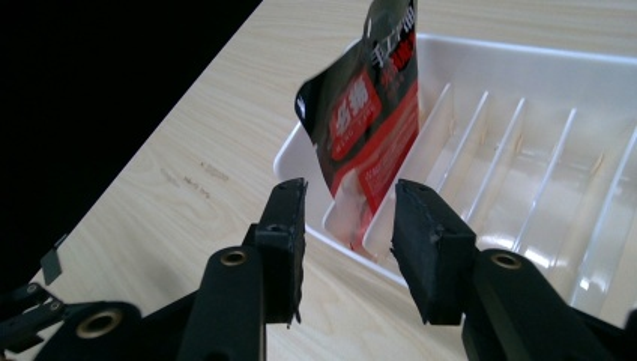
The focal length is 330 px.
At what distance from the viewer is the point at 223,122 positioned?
39.1 centimetres

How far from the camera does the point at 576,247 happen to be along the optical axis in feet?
0.677

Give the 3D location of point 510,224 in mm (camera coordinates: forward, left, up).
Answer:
(226, -134, -30)

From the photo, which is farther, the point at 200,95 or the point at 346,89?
the point at 200,95

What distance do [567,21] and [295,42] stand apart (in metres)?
0.276

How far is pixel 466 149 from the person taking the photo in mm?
216

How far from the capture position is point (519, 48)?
0.180 metres

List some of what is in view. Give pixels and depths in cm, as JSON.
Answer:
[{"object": "packet", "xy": [368, 119], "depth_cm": 17.1}, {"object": "tray", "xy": [526, 68], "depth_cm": 18.4}]

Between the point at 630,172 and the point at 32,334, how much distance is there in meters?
0.407

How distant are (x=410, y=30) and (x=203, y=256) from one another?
0.864ft

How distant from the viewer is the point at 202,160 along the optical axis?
375mm

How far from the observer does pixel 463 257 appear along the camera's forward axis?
0.071 m

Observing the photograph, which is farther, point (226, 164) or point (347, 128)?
point (226, 164)

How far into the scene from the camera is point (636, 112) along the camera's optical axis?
0.171 m

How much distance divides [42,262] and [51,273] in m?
0.029

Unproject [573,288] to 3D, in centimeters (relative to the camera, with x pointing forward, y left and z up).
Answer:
(19.8, -15.6, -6.5)

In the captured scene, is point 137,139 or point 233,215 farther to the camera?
point 137,139

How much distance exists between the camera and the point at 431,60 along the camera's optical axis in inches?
8.64
